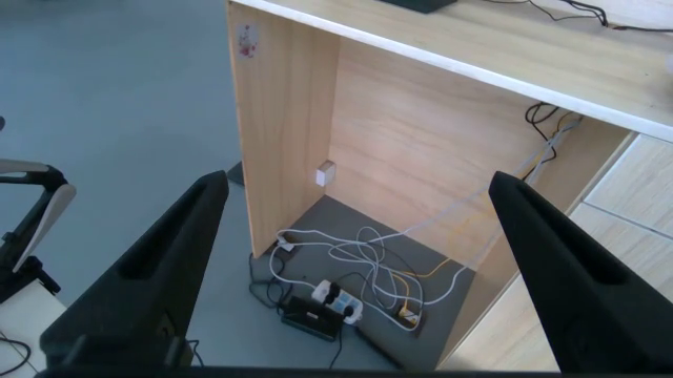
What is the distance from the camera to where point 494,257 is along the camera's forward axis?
41.33 inches

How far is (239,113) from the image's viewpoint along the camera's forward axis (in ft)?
2.88

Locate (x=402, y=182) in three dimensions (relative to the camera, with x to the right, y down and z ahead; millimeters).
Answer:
(235, -57, 1278)

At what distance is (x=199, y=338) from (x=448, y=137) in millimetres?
1018

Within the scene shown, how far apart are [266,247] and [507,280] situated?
0.87 m

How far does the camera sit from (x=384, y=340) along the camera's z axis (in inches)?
44.95

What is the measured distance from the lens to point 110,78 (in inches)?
79.28

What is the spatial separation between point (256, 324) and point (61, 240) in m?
0.82

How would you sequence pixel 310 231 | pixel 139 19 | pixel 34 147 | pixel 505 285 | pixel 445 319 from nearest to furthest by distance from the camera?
pixel 505 285 < pixel 445 319 < pixel 310 231 < pixel 34 147 < pixel 139 19

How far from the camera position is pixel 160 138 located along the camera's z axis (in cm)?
170.2

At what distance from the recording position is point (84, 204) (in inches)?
54.75

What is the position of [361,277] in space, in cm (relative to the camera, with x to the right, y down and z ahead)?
(8.3, 30.0, 128.1)

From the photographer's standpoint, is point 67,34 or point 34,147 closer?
point 34,147

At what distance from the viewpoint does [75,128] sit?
1.70 metres

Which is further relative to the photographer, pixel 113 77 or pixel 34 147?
pixel 113 77

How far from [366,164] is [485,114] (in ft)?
1.53

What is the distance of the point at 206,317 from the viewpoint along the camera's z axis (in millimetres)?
1131

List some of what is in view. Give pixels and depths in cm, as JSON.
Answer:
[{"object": "power strip", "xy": [337, 299], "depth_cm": 118.8}]
